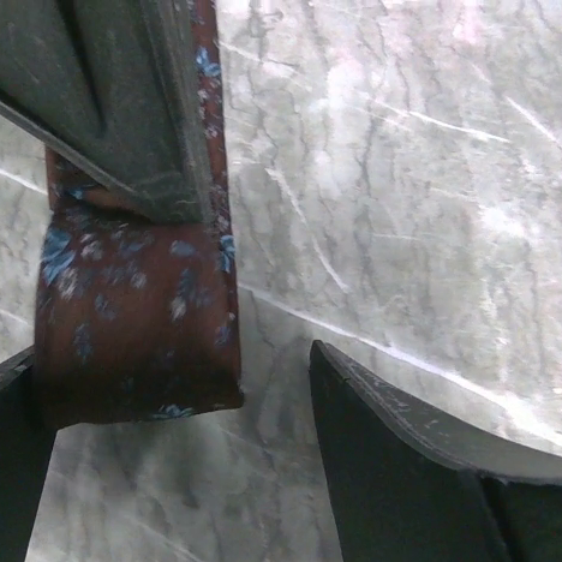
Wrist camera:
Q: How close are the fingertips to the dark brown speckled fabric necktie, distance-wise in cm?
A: 3.5 cm
